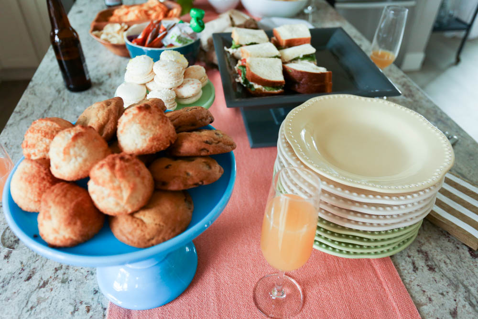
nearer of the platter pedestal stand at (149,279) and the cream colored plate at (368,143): the platter pedestal stand
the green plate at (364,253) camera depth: 56 cm
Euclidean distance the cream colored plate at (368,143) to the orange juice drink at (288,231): 23 cm
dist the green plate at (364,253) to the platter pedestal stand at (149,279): 28 cm
